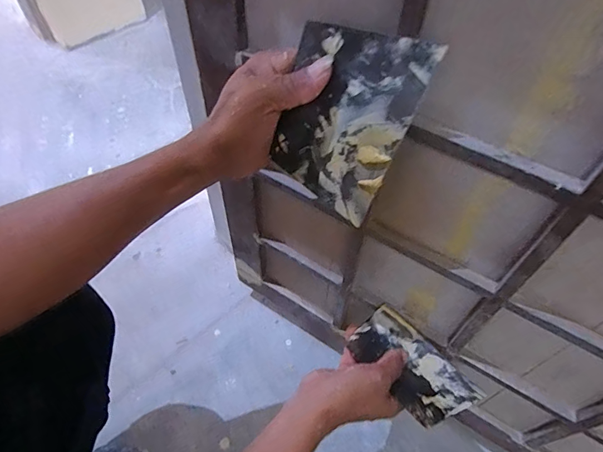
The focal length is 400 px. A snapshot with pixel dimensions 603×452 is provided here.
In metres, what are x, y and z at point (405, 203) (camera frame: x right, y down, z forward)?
(0.096, -0.021, 0.376)

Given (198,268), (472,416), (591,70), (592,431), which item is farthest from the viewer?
(198,268)

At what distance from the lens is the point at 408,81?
274 millimetres

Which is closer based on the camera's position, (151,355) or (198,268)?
(151,355)

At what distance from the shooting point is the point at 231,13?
0.34 metres

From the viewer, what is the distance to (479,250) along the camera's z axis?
0.37 metres

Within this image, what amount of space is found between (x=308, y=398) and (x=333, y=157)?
0.23 meters

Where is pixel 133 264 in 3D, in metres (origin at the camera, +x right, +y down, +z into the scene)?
(-0.331, 0.075, 0.796)

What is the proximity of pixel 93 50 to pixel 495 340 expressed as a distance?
1.28 meters

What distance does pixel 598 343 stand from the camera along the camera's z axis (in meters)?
0.35

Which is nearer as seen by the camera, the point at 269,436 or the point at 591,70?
the point at 591,70

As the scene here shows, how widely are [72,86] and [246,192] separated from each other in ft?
2.87

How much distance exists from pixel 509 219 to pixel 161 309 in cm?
61.2

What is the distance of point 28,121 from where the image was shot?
101.2 cm

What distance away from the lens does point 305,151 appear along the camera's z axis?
0.34 meters

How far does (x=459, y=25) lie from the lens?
0.811ft

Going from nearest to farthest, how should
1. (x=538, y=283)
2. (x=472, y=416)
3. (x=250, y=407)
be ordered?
(x=538, y=283) → (x=472, y=416) → (x=250, y=407)

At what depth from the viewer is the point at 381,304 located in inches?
20.12

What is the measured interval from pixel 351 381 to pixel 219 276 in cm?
45.2

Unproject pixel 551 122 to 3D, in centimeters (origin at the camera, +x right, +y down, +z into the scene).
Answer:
(16.1, -6.7, 26.0)

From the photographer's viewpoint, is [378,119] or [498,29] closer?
[498,29]

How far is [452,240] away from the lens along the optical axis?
0.38 meters

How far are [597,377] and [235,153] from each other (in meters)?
0.40
